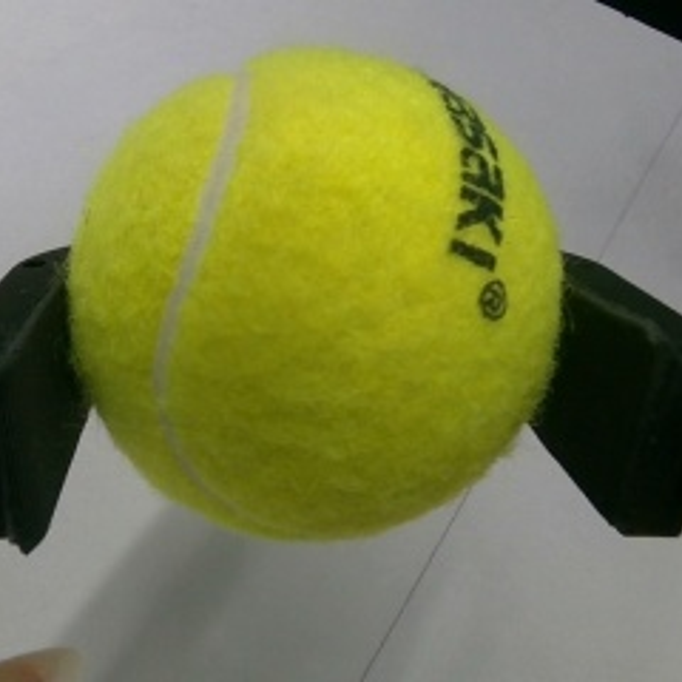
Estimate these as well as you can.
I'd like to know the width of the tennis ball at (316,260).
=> Close to 62 mm.
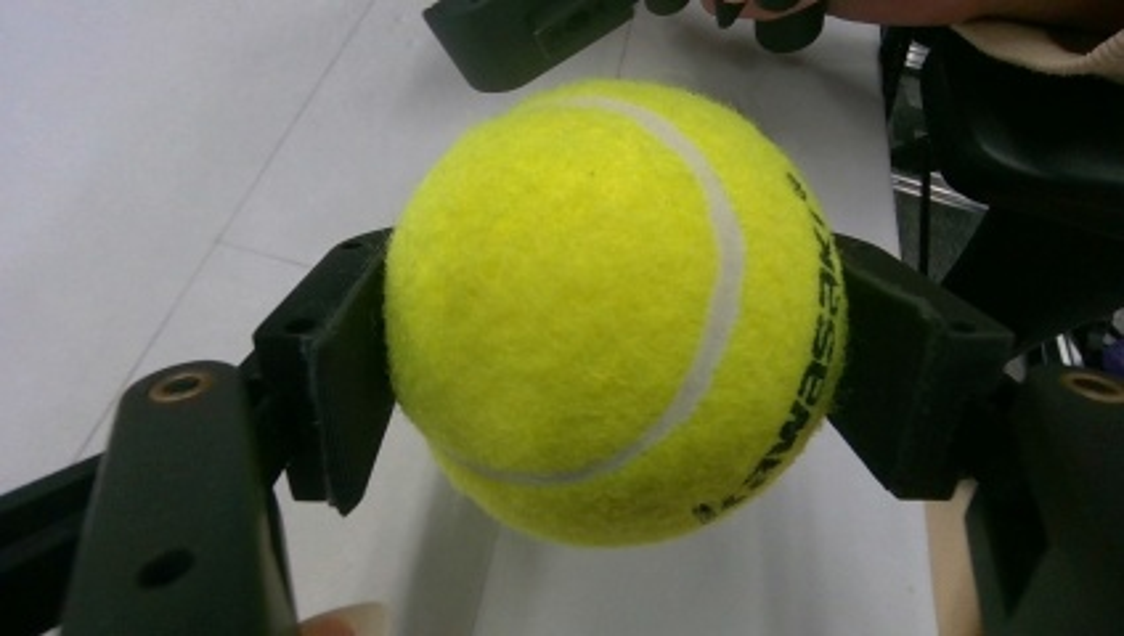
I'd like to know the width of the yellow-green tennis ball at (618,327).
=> Close to 62 mm.
